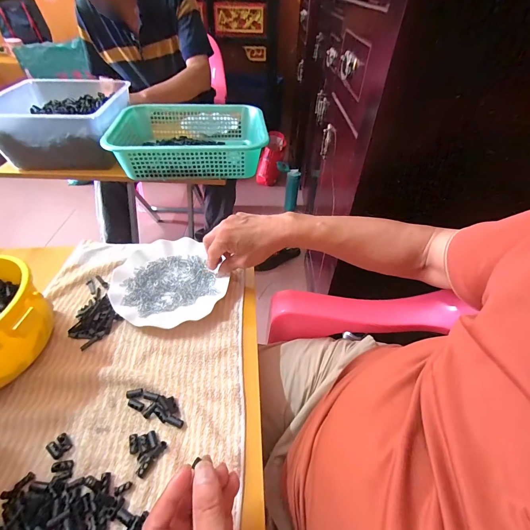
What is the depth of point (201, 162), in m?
0.733
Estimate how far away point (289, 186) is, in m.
1.449
